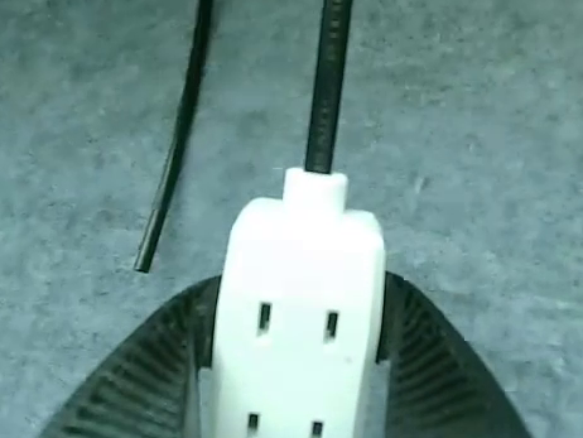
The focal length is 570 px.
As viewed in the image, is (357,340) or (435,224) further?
(435,224)

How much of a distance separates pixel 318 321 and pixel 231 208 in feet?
0.373

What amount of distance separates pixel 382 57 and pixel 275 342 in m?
0.126

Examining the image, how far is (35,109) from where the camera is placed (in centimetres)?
25.7

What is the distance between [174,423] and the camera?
0.292 feet

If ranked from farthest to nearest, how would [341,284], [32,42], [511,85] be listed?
[32,42] → [511,85] → [341,284]

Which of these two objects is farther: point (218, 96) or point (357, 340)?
point (218, 96)

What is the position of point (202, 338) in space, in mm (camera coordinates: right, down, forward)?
(-18, 24, 116)

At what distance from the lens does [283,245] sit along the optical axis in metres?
0.116

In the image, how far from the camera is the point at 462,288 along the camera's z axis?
193 mm

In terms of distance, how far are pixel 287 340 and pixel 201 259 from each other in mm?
116

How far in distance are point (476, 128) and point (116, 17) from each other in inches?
6.20

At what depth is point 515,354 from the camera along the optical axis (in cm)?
18.7

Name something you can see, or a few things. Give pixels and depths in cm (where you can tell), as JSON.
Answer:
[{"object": "black cord", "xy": [329, 37]}, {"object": "white outlet block", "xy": [299, 365], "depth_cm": 11.7}]

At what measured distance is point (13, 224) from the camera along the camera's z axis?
26.0 cm

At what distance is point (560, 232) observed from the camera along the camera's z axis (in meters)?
0.182

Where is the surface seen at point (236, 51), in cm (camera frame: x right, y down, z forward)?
(-2.2, -6.7, 22.4)

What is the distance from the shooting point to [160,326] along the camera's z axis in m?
0.112
